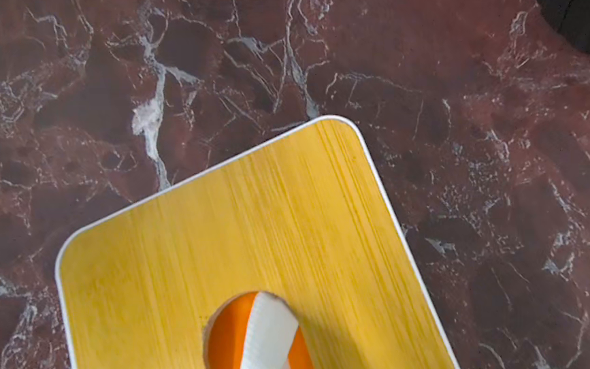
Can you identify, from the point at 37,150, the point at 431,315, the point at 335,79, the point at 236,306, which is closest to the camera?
the point at 431,315

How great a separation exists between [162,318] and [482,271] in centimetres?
16.1

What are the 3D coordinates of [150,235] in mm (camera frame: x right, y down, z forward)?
(-53, 18, 193)

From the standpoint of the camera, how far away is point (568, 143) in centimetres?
24.1

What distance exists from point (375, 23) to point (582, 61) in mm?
131

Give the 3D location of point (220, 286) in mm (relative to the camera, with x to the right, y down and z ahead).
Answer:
(-26, 35, 179)

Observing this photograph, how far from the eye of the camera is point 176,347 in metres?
0.177

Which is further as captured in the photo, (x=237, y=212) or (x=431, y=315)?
(x=237, y=212)

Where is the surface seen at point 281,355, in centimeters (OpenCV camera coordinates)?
(-0.3, 5.3, 15.6)

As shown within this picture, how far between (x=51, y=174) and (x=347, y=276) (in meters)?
0.244

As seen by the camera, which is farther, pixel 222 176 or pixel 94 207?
pixel 94 207

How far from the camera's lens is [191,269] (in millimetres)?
184

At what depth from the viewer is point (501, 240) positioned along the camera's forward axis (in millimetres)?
239

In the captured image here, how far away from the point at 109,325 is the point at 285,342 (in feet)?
0.231

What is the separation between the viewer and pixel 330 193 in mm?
176

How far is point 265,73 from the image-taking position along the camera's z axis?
311 mm

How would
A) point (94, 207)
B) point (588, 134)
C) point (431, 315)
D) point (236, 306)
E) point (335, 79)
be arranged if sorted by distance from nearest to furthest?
point (431, 315) → point (236, 306) → point (588, 134) → point (335, 79) → point (94, 207)

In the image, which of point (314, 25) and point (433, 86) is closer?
point (433, 86)

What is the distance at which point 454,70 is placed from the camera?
0.273 m

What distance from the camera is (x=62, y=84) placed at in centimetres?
35.2

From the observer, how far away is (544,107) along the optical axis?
9.88 inches

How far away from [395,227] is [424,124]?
0.123m

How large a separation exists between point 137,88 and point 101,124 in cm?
3.2
